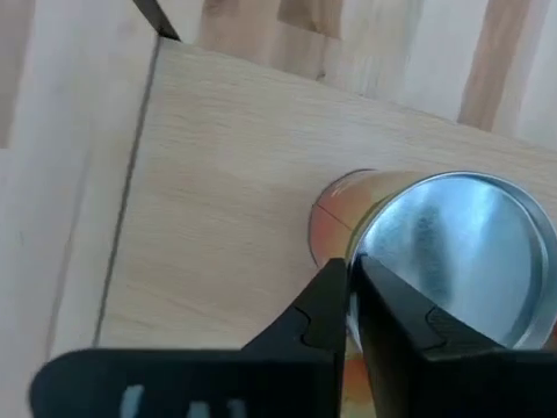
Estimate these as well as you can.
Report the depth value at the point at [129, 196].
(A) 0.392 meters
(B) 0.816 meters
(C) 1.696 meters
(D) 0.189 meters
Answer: (D)
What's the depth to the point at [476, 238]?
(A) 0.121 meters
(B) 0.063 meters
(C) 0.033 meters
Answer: (A)
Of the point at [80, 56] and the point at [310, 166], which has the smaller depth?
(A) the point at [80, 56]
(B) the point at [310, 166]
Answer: (B)
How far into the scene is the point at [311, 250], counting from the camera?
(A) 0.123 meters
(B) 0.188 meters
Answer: (B)
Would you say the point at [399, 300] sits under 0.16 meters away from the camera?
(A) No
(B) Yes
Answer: (B)
